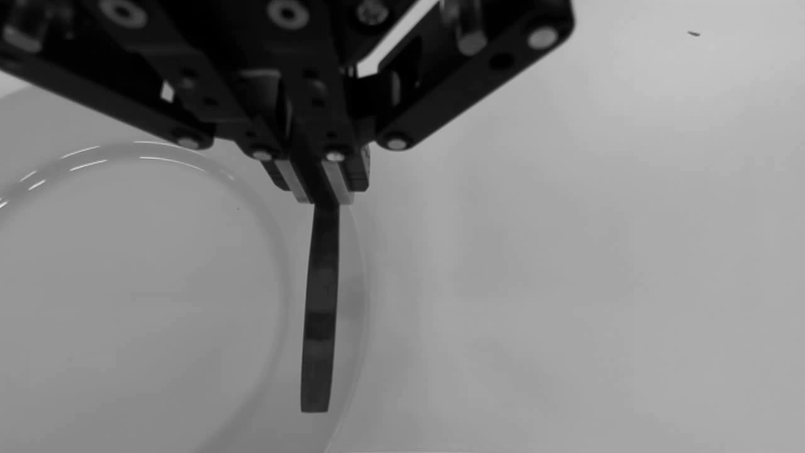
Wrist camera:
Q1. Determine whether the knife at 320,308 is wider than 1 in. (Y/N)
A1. N

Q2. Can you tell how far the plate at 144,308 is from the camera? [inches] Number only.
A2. 8.4

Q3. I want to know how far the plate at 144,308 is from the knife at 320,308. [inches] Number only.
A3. 4.4

